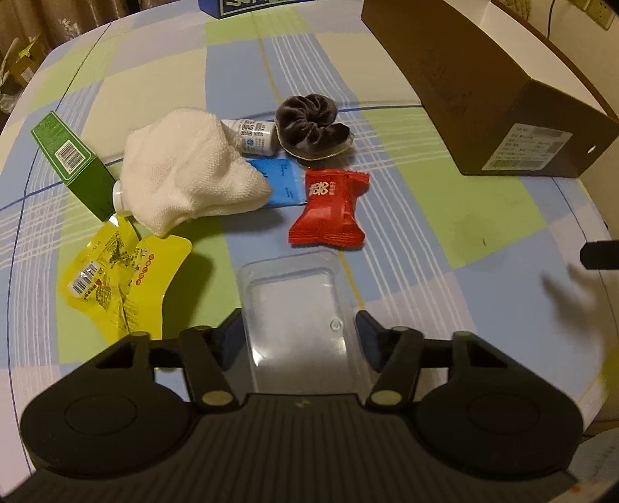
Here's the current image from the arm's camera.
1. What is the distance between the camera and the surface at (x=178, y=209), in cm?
About 15.5 cm
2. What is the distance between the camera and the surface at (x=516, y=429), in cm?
About 3.9 cm
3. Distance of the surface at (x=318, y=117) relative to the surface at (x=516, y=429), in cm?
About 22.7 cm
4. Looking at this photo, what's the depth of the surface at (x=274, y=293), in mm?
About 142 mm
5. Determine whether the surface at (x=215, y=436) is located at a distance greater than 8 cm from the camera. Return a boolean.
False
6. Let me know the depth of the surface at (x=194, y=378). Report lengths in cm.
About 6.7 cm
